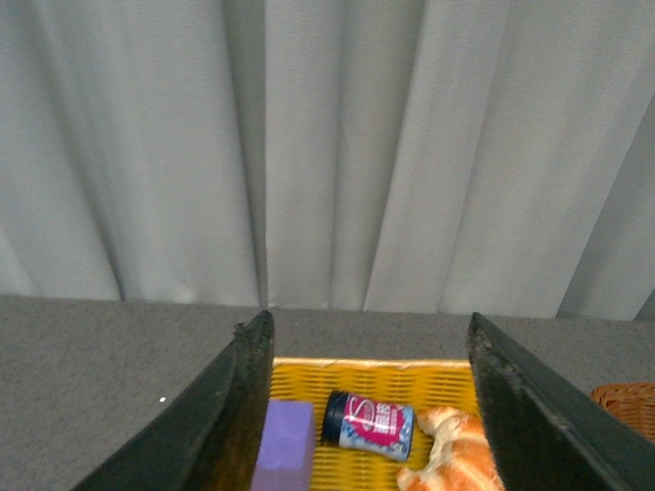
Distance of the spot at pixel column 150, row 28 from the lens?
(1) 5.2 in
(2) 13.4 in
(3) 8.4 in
(2) 13.4 in
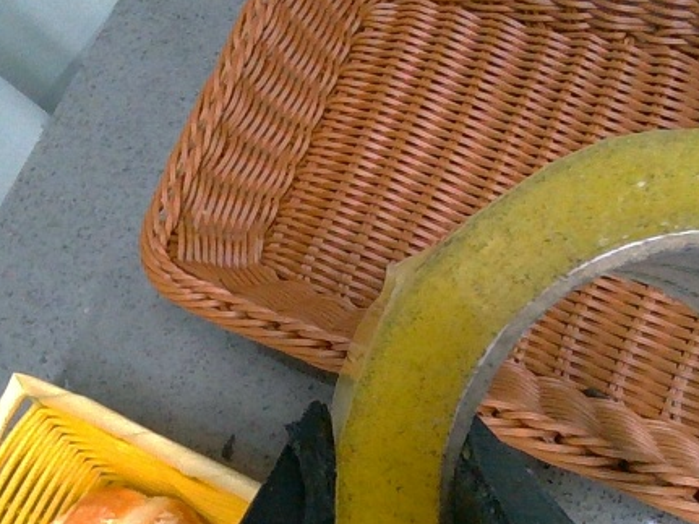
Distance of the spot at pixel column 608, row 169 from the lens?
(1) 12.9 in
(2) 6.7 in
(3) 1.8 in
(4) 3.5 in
(4) 3.5 in
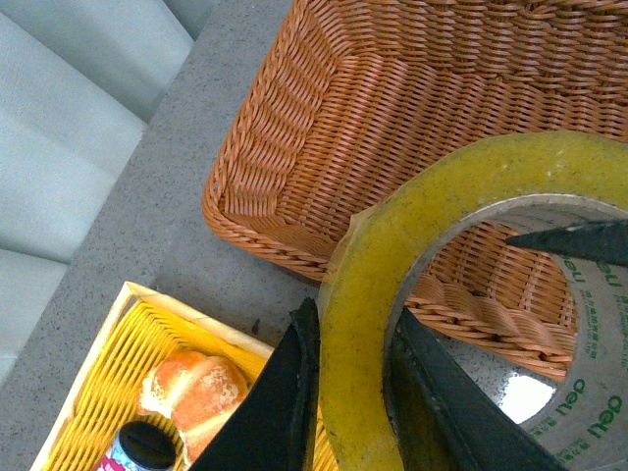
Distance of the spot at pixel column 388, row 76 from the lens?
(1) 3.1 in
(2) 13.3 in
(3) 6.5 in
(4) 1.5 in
(2) 13.3 in
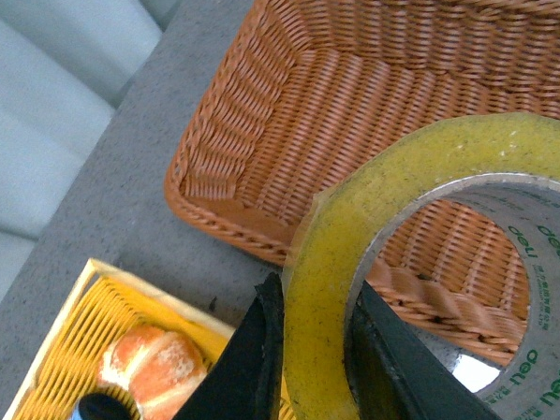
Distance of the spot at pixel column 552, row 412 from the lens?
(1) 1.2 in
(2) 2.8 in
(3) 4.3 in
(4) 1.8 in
(3) 4.3 in
